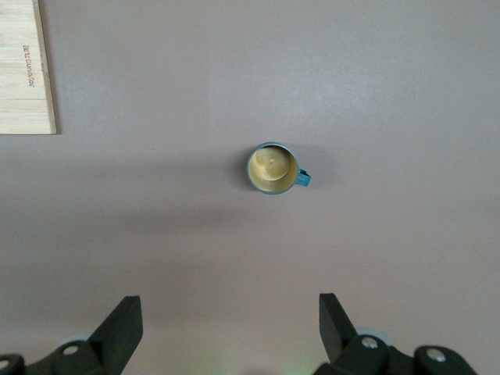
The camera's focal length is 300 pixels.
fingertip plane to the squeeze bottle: not in frame
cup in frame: yes
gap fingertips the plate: not in view
